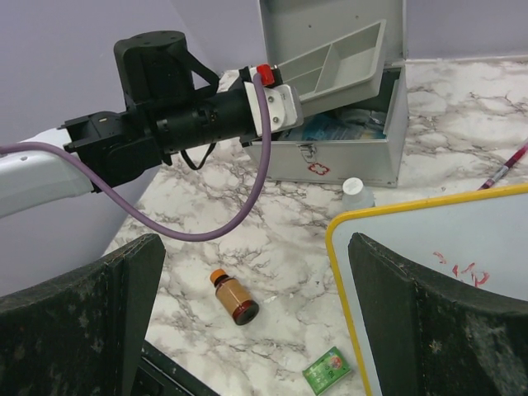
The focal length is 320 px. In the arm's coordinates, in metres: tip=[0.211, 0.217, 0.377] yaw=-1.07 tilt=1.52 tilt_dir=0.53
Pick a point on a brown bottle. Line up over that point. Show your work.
Brown bottle: pixel (237, 301)
Going straight down, the gripper lands at: (357, 347)
Gap right in the image ≈ -0.186 m
Gap up in the image ≈ 0.100 m
Image right, in the arm's axes = (cos(yaw), sin(yaw)) = (cos(-1.07), sin(-1.07)) = (0.480, -0.877)
Image up, in the arm's axes = (-sin(yaw), cos(yaw)) = (0.877, 0.480)
Move = gap right × image right + gap up × image up = -0.186 × (0.480, -0.877) + 0.100 × (0.877, 0.480) = (-0.002, 0.211) m
Target = tip + move = (0.211, 0.217) + (-0.002, 0.211) = (0.209, 0.428) m
Length of the move = √((-0.002)² + 0.211²) = 0.211 m
Lined up before the move (within 0.02 m)? 0.211 ≥ 0.02, so no
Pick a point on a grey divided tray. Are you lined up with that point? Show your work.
Grey divided tray: pixel (332, 76)
Going straight down, the gripper lands at: (357, 347)
Gap right in the image ≈ 0.036 m, after correcting for the viewing angle (in raw pixels, the point is left of the landing spot)
Gap up in the image ≈ 0.378 m
Image right, in the arm's axes = (cos(yaw), sin(yaw)) = (cos(-1.07), sin(-1.07)) = (0.480, -0.877)
Image up, in the arm's axes = (-sin(yaw), cos(yaw)) = (0.877, 0.480)
Move = gap right × image right + gap up × image up = 0.036 × (0.480, -0.877) + 0.378 × (0.877, 0.480) = (0.349, 0.150) m
Target = tip + move = (0.211, 0.217) + (0.349, 0.150) = (0.560, 0.367) m
Length of the move = √(0.349² + 0.150²) = 0.380 m
Lined up (within 0.02 m)? 0.380 ≥ 0.02, so no
